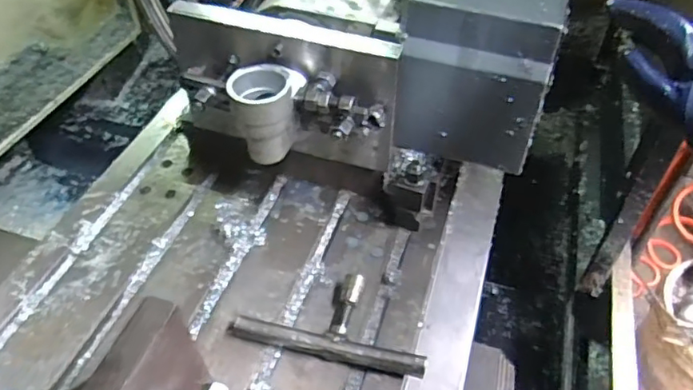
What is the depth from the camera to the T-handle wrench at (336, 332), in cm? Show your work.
Edge pixels: (230, 322), (426, 368)
True size across the line of sight: about 26.1 cm
Apparent size = sqrt((426 - 230)^2 + (368 - 322)^2) = 201 px
Focal length: about 560 px
Depth = focal length * true size / apparent size = 560 * 26.1 / 201 = 72.7 cm
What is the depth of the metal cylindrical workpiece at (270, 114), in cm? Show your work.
Edge pixels: (266, 64), (266, 165)
True size across the line of sight: about 12.6 cm
Apparent size = 165 - 64 = 101 px
Depth = focal length * true size / apparent size = 560 * 12.6 / 101 = 69.9 cm
